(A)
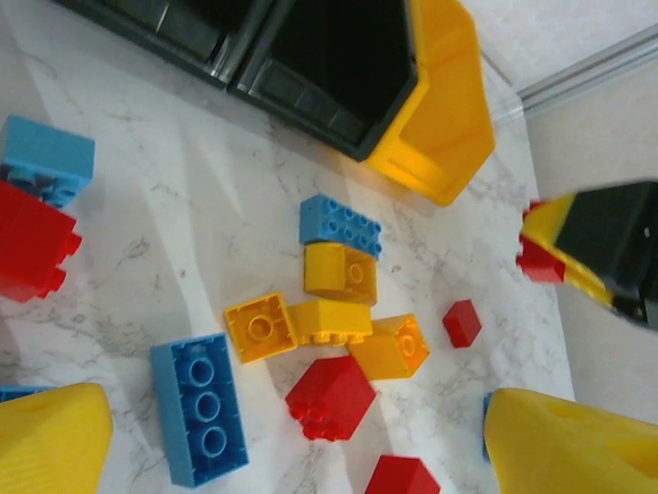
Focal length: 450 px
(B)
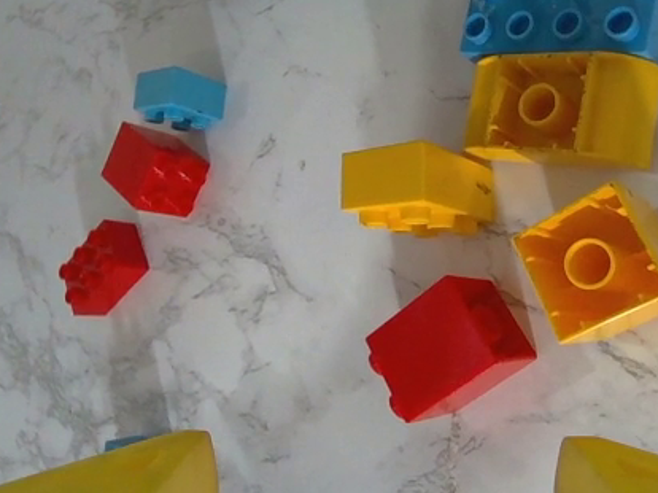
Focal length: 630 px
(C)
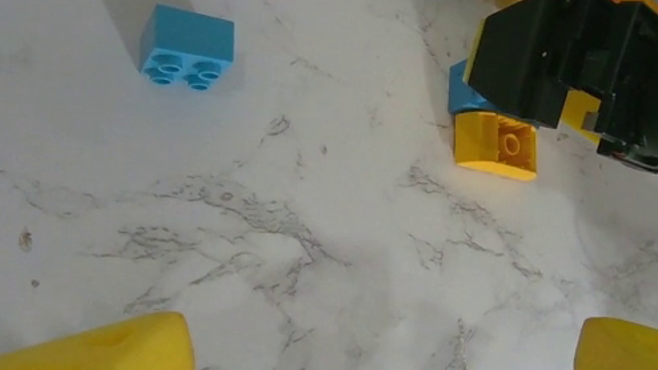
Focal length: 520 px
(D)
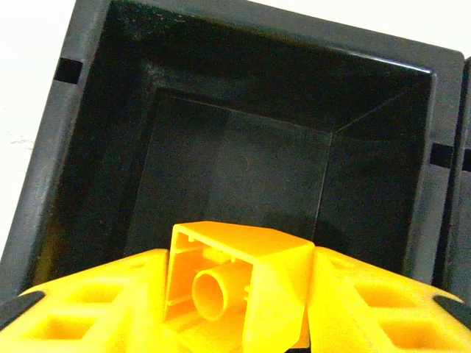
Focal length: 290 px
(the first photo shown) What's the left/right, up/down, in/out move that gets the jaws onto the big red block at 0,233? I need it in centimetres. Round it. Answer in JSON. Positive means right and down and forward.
{"right_cm": -10, "down_cm": -1, "forward_cm": 7}
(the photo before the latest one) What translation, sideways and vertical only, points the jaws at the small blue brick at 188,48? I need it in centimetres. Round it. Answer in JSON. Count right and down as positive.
{"right_cm": -8, "down_cm": -2}
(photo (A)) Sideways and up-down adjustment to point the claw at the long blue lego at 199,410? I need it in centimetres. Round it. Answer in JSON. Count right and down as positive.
{"right_cm": -5, "down_cm": 9}
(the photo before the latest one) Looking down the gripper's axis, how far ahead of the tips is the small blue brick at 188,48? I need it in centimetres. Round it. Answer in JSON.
{"answer_cm": 14}
